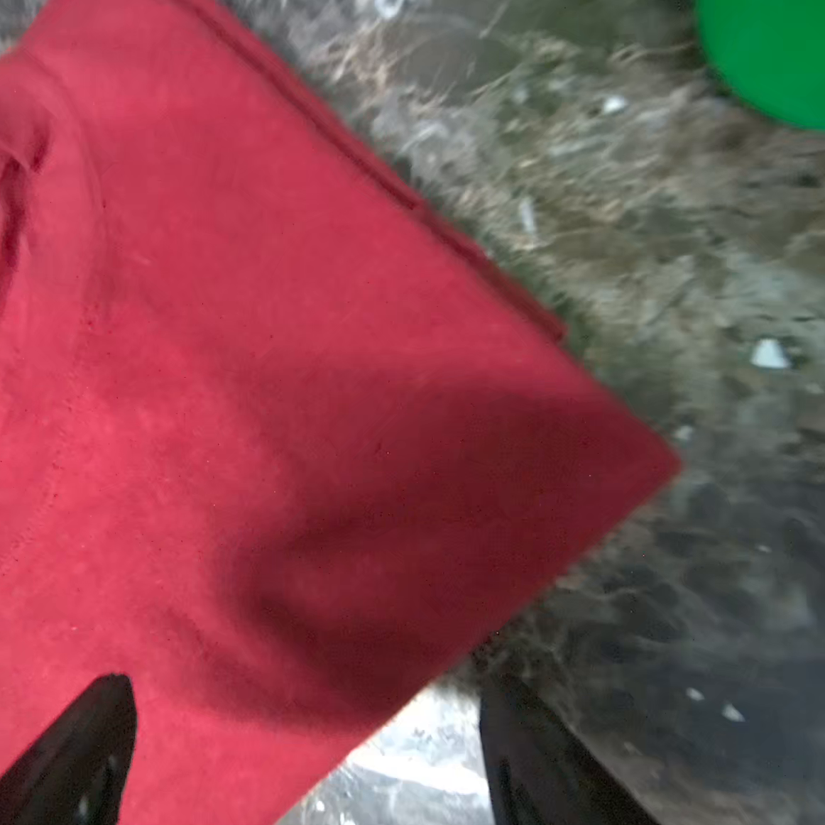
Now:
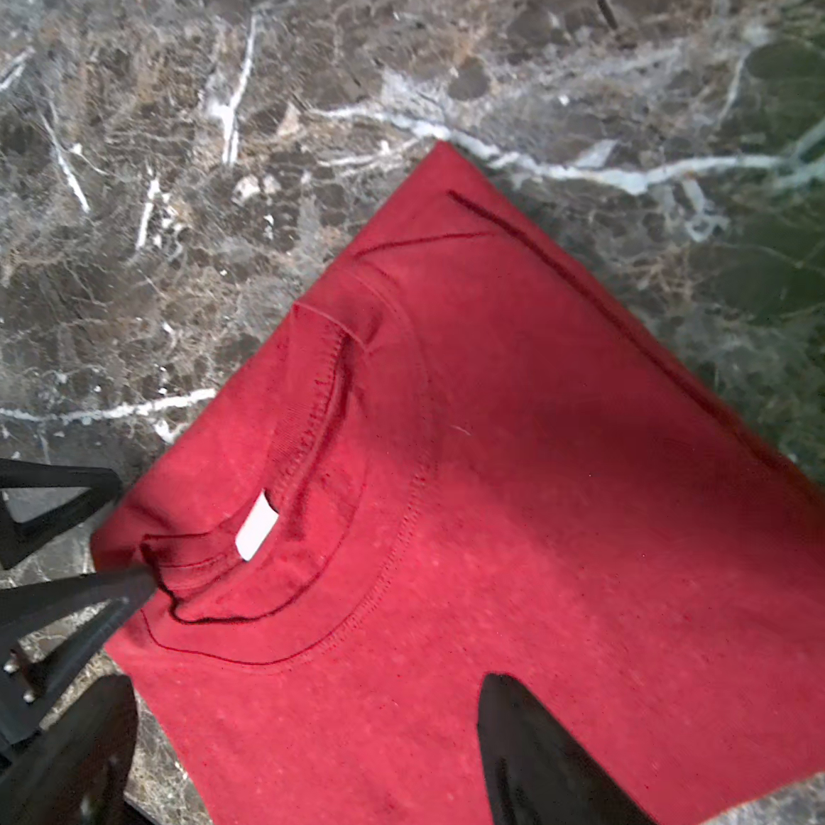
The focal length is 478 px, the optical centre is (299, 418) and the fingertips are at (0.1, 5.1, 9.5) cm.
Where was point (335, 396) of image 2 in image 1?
out of view
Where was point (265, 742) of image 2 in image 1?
out of view
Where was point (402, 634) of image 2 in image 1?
[80, 534]
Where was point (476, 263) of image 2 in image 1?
[150, 49]
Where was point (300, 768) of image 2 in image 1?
out of view
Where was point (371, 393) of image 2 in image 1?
[40, 228]
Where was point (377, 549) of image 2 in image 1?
[46, 428]
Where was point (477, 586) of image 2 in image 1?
[154, 449]
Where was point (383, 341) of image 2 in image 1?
[52, 161]
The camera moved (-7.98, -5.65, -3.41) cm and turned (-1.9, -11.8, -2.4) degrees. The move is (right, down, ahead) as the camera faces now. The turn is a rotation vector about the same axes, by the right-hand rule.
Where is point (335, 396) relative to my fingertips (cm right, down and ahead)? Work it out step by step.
In image 1: out of view, so can't triangulate
Estimated depth ≈ 20.6 cm
Right of the camera = (x - centre x) * depth / focal length = (335 - 299) * 20.6 / 478 = 1.6 cm
Down from the camera = (y - centre y) * depth / focal length = (396 - 418) * 20.6 / 478 = -0.9 cm
From the fingertips = (right, down, depth) - fingertips = (1.6, -0.9, 20.6) - (0.1, 5.1, 9.5) = (1.5, -6.0, 11.1) cm
Between the fingers? no
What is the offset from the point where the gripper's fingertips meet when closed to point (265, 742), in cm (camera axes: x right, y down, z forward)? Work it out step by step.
In image 1: out of view, so can't triangulate
Estimated depth ≈ 22.5 cm
Right of the camera ≈ -1.6 cm
Down from the camera ≈ 14.3 cm
From the fingertips = (right, down, depth) - fingertips = (-1.6, 14.3, 22.5) - (0.1, 5.1, 9.5) = (-1.7, 9.2, 13.0) cm
Between the fingers? no
